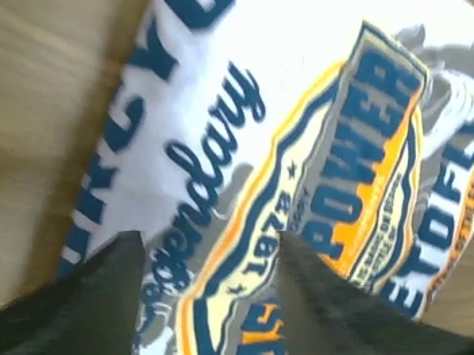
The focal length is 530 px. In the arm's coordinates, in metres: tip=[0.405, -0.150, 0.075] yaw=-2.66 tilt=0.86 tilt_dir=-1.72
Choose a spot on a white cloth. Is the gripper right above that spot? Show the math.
White cloth: at (315, 89)
Where the gripper would land: (150, 211)
Offset right in the picture ≈ 0.070 m
Offset up in the picture ≈ 0.038 m
Picture right, in the arm's axes = (cos(yaw), sin(yaw)) = (cos(-2.66), sin(-2.66)) = (-0.886, -0.463)
Picture up, in the arm's axes = (-sin(yaw), cos(yaw)) = (0.463, -0.886)
Move = offset right × picture right + offset up × picture up = 0.070 × (-0.886, -0.463) + 0.038 × (0.463, -0.886) = (-0.044, -0.066) m
Target = tip + move = (0.405, -0.150) + (-0.044, -0.066) = (0.361, -0.216) m
Distance to move = √((-0.044)² + (-0.066)²) = 0.079 m
Lined up (within 0.02 m)? 0.079 ≥ 0.02, so no
